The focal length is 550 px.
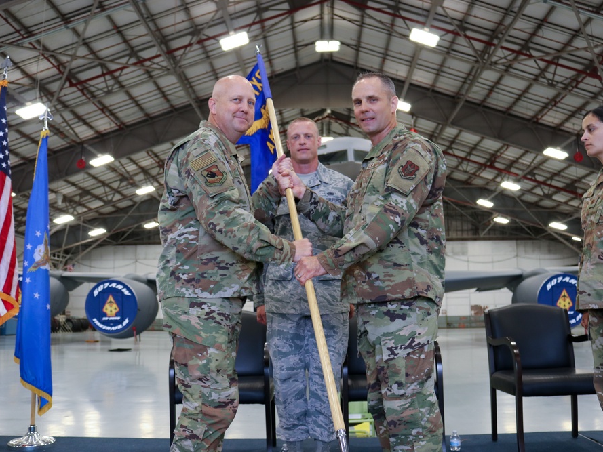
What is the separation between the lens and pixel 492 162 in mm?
20647

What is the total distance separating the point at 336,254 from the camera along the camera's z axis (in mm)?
2262

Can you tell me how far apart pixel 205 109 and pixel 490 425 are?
13671 mm

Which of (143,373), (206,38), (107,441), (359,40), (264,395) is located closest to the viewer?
(264,395)

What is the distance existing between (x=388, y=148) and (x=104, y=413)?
413 centimetres

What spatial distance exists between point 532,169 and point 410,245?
62.0 ft

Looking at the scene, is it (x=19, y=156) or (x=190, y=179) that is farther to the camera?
(x=19, y=156)

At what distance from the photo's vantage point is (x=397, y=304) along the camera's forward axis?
7.54 ft

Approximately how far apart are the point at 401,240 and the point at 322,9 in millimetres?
12978

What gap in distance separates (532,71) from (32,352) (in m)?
12.8

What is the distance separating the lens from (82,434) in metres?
4.30

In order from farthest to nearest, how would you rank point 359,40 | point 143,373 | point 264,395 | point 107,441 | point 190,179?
point 359,40 → point 143,373 → point 107,441 → point 264,395 → point 190,179

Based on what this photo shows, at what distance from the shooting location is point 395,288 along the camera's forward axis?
7.52ft

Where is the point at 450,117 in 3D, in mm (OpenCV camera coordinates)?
(4392, -3207, 16163)

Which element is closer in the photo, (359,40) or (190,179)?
(190,179)

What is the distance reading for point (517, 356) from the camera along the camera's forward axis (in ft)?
10.7

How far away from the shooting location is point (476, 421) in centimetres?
469

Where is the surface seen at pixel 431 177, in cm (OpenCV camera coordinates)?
(56, -21, 236)

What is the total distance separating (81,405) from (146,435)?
1.66 m

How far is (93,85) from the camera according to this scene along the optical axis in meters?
13.6

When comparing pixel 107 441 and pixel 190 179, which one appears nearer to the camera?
pixel 190 179

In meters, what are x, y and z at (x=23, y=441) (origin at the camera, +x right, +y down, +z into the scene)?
(-1.84, 1.43, 3.67)

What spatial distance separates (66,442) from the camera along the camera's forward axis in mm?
3803
